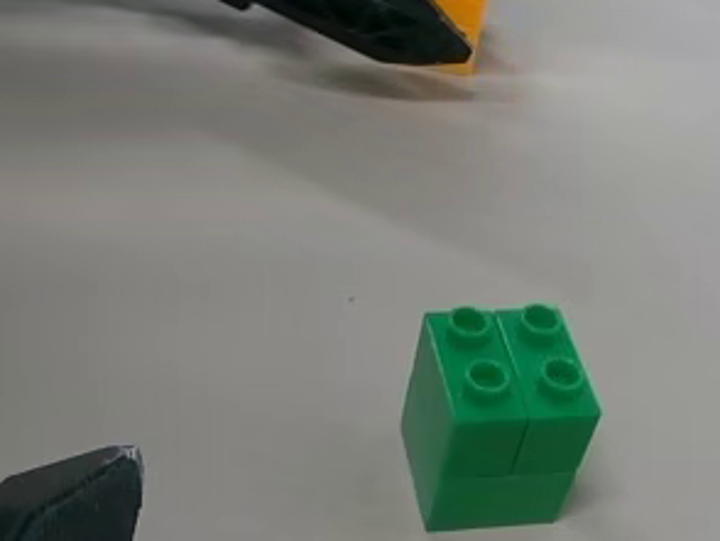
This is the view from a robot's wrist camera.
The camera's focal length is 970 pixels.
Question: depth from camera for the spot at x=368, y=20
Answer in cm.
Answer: approximately 32.3 centimeters

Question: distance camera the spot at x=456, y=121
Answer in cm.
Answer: approximately 33.0 centimeters

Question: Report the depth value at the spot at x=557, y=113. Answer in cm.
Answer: approximately 34.0 centimeters

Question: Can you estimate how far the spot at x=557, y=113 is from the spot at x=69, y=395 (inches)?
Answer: approximately 7.7 inches

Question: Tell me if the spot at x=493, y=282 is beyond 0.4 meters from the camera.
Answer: no

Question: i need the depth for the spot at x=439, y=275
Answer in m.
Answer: approximately 0.271 meters

